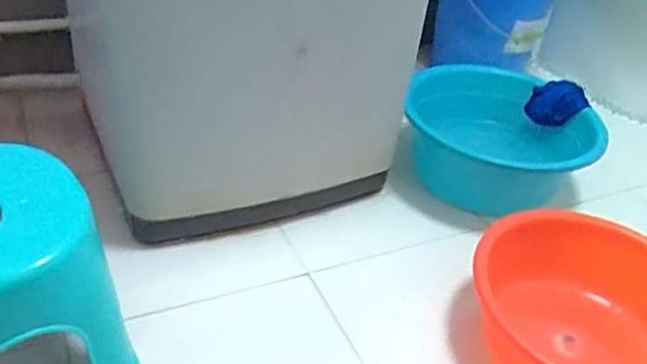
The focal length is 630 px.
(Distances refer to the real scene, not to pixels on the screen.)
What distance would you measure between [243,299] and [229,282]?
0.039 meters

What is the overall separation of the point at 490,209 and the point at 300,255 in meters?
0.453

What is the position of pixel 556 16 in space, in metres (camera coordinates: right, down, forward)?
(0.669, -0.476, 1.818)

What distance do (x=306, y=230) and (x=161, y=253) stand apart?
0.285m

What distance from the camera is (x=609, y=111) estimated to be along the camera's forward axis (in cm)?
189.3

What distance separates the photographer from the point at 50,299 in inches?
29.46

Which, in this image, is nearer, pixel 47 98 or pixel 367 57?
pixel 367 57

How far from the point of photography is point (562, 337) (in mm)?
1077

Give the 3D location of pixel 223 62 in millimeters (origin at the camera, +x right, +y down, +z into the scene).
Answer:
(-171, -205, 1081)

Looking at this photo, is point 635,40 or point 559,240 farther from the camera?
point 635,40

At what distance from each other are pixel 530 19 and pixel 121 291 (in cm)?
135.9

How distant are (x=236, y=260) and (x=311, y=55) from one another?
1.275 feet

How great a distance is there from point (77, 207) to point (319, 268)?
0.480 meters

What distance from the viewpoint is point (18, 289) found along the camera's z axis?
2.359 ft

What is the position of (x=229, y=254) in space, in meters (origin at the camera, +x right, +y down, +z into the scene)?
(-0.172, 0.132, 1.159)

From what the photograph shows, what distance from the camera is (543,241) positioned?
1.110 meters

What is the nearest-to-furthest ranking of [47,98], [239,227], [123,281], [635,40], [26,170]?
[26,170] < [123,281] < [239,227] < [47,98] < [635,40]

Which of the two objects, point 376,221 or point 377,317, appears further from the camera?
point 376,221

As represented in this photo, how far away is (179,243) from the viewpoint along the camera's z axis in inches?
46.51

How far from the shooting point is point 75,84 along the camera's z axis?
1.463 metres

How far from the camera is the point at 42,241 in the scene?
0.772m

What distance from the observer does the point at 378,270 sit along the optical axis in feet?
3.903

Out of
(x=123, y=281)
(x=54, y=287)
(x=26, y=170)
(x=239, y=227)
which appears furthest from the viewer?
(x=239, y=227)
